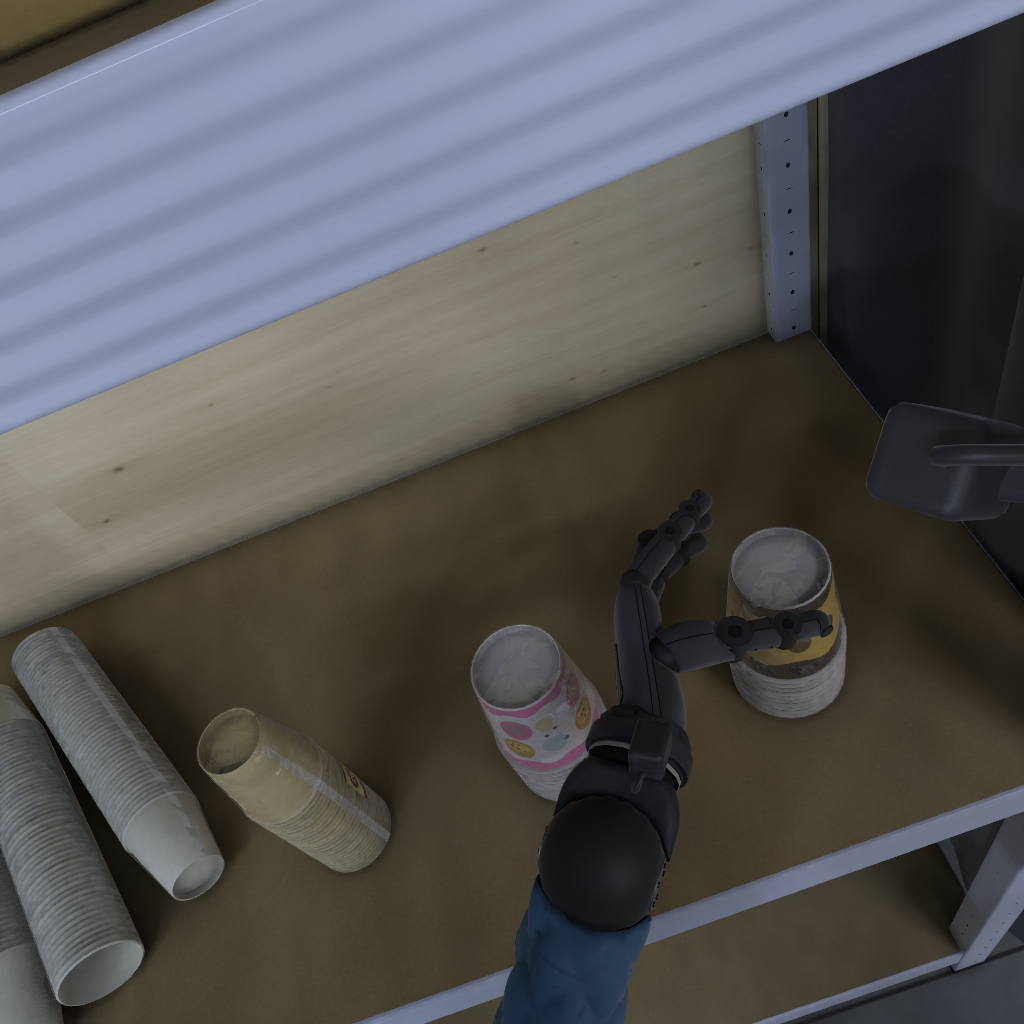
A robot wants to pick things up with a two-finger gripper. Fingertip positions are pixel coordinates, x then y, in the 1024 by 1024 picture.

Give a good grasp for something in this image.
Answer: [[222, 809], [293, 716]]

